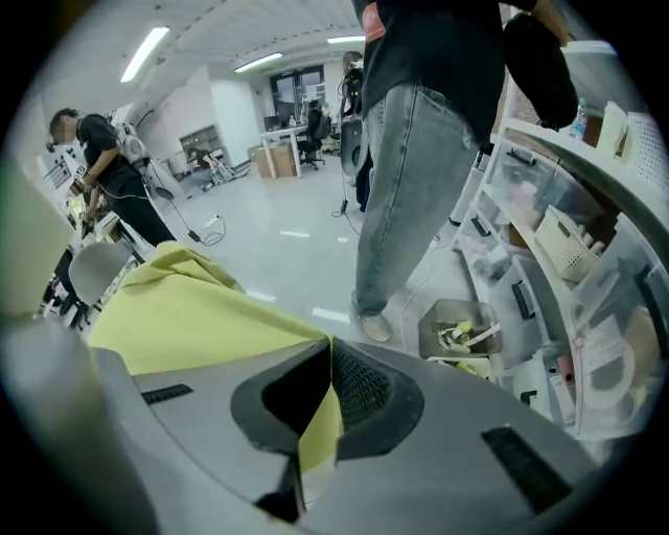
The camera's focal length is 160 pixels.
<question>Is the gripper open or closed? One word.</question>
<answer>Closed</answer>
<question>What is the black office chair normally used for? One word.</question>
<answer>Sitting</answer>
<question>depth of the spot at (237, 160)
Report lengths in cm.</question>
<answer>Roughly 339.8 centimeters from the viewpoint.</answer>
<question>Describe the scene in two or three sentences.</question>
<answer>A gripper with dark, textured tips holds a piece of yellow-green fabric in a bright indoor workspace with a shiny pale floor. One person in jeans stands close by, next to shelves of plastic storage containers on the right, while another in dark clothes stands on the left. Farther back there is a white desk with an office chair and a cardboard box.</answer>
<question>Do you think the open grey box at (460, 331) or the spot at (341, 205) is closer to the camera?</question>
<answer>The open grey box at (460, 331) is the nearer one.</answer>
